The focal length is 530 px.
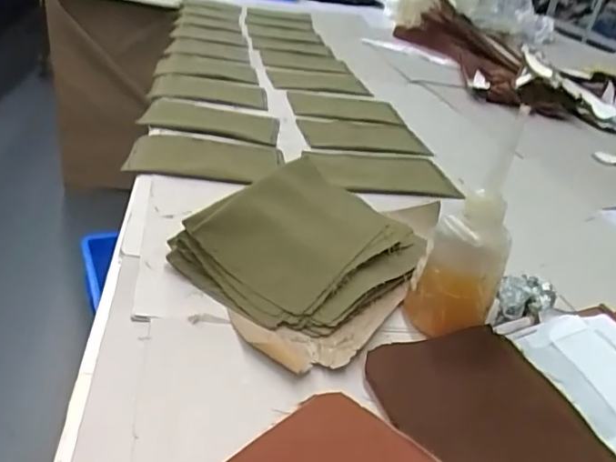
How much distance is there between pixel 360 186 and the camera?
645 millimetres

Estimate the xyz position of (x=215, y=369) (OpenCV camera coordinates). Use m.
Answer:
(-0.065, 0.096, 0.366)

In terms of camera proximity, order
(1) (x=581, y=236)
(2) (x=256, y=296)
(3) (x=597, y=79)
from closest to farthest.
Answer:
(2) (x=256, y=296)
(1) (x=581, y=236)
(3) (x=597, y=79)

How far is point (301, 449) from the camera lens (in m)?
0.32

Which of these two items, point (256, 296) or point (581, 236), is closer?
point (256, 296)

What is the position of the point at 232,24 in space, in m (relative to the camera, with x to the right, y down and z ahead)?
(-0.179, -0.488, 1.250)

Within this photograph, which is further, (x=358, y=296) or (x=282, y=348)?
(x=358, y=296)

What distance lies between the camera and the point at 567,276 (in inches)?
22.77

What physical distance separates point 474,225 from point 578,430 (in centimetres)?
15.1

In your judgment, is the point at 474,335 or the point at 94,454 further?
the point at 474,335

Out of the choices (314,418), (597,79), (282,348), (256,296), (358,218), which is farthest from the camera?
(597,79)

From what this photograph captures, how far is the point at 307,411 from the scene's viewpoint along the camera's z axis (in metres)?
0.34

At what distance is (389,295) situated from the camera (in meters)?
0.46

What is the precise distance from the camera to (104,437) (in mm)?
304

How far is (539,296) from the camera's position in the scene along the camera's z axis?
442mm

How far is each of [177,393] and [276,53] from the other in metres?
0.97

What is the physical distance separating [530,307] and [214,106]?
0.53 meters

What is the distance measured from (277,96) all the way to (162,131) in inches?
10.95

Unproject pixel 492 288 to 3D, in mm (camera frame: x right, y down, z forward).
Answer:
(137, 43, 408)

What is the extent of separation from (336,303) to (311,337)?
4.0 centimetres

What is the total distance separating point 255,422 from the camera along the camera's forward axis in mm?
329

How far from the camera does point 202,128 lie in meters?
0.71

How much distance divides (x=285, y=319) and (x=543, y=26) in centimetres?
133.3
